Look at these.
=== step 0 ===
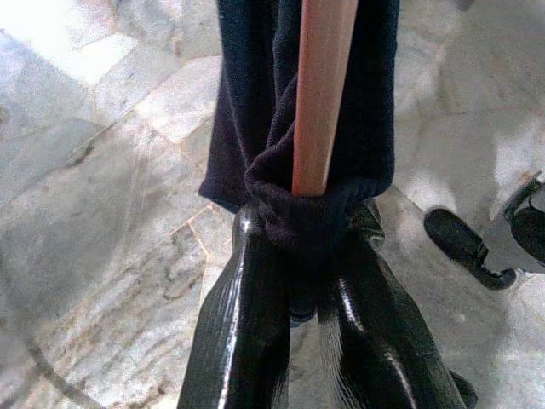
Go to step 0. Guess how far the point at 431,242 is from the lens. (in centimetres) ~71 cm.
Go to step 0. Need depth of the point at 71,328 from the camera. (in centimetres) ~76 cm.
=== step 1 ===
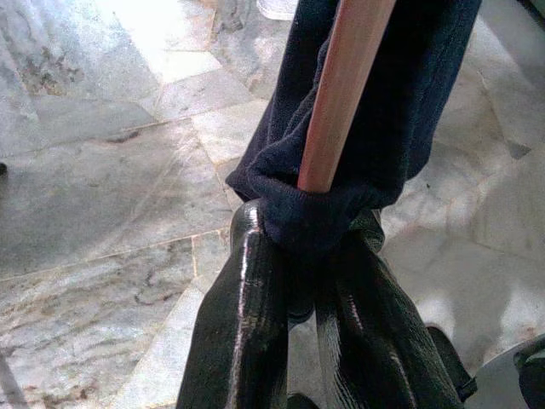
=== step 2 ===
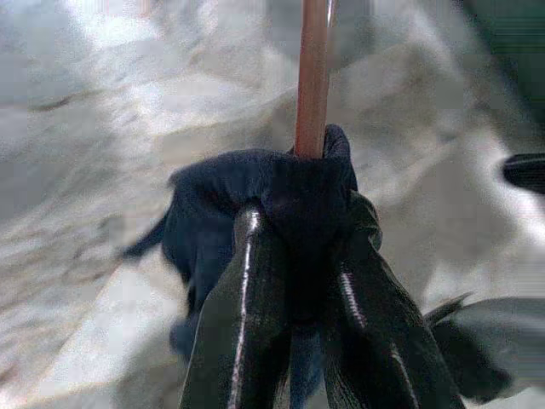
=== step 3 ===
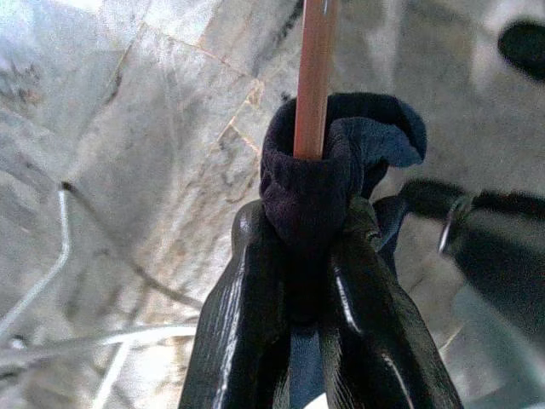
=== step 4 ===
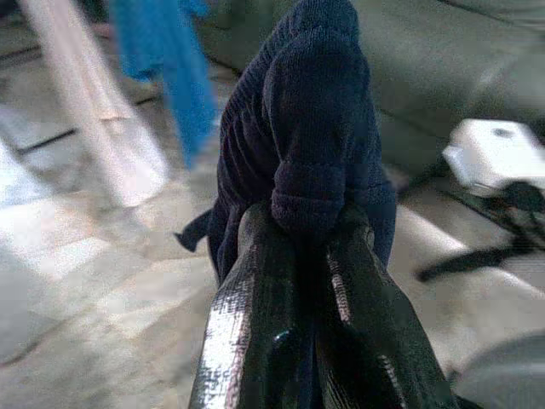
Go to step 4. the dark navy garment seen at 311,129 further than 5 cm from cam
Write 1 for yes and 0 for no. 1
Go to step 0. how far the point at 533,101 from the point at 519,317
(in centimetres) ~46 cm.
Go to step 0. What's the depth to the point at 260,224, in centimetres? ~8 cm.
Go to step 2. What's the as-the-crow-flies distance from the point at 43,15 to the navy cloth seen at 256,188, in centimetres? ~111 cm.
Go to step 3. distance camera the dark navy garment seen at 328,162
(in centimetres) ~7 cm.
